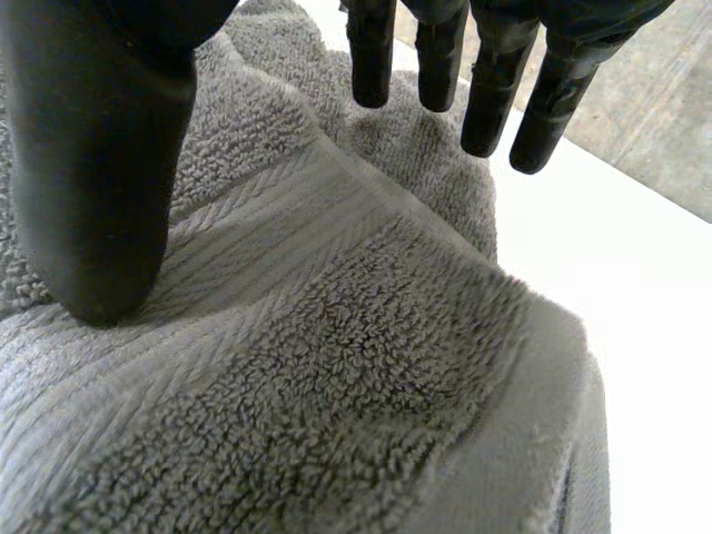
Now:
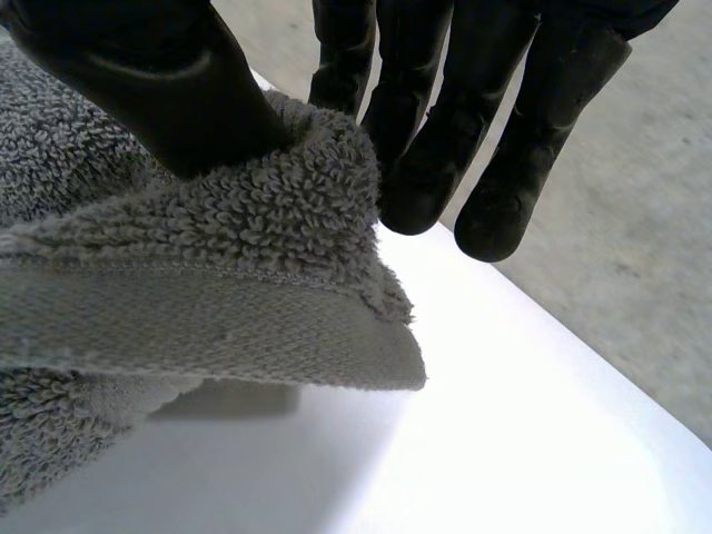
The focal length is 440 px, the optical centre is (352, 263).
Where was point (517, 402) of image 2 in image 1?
out of view
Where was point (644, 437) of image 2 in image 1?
out of view
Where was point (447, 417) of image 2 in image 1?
out of view
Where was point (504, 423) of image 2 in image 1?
out of view
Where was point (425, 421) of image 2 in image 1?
out of view
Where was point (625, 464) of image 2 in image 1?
out of view
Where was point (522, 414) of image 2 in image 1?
out of view
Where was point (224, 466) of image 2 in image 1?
out of view
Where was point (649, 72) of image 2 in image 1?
out of view
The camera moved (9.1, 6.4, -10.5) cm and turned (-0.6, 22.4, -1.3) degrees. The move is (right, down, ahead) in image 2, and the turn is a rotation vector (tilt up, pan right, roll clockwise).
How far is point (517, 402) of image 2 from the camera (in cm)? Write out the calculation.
Match in image 1: out of view, so can't triangulate
Depth ≈ 42.1 cm
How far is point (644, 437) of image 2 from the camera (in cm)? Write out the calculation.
Match in image 1: out of view, so can't triangulate
Depth ≈ 48.4 cm
